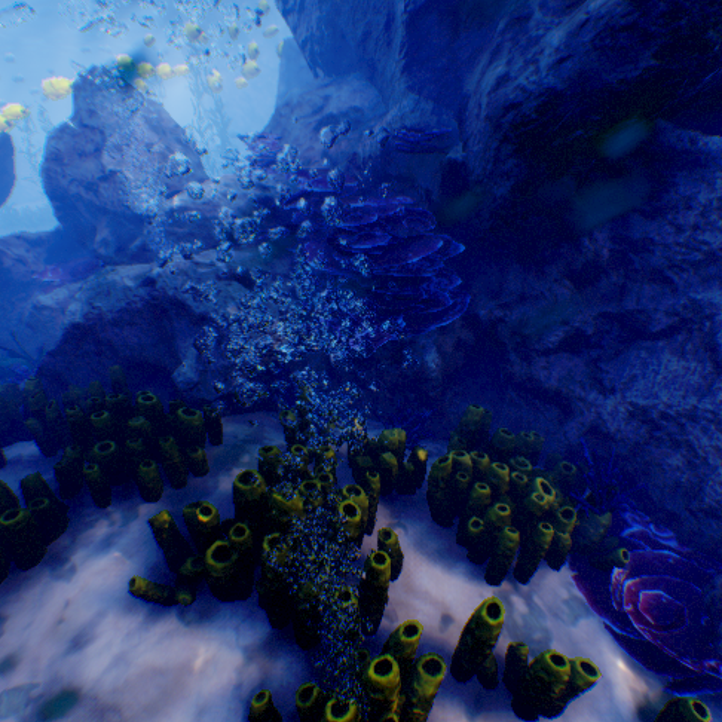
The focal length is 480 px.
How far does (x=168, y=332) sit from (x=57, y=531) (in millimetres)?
2368

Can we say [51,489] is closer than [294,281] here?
Yes

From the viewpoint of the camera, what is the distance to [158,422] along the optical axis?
3953mm

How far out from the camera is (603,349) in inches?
178

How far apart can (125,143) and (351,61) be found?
4675mm

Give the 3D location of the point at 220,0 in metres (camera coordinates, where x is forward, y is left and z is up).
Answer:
(34.35, 10.24, 26.43)

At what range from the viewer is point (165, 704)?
2585 millimetres

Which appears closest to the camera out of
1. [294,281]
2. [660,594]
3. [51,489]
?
[660,594]

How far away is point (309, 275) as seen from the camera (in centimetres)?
612

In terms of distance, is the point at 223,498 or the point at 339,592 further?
the point at 223,498

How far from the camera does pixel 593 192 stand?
4.51 metres

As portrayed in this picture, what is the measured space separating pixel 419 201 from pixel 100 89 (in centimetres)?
630

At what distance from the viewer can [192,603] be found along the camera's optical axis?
9.38 ft

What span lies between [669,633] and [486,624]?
4.99 feet

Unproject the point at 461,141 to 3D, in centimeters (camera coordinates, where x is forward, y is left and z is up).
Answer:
(551, -119, 260)

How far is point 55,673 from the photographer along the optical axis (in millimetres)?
2737

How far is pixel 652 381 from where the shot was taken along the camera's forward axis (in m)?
4.19

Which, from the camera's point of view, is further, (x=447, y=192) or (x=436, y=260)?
(x=447, y=192)

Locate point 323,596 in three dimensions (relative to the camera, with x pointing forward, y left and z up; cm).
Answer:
(249, 19, -120)

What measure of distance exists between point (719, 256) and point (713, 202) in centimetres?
46

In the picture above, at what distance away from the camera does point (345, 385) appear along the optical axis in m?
5.78

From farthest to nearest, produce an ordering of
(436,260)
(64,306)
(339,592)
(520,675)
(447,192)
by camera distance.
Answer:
(64,306), (447,192), (436,260), (520,675), (339,592)

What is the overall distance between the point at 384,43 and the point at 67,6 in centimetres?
4165
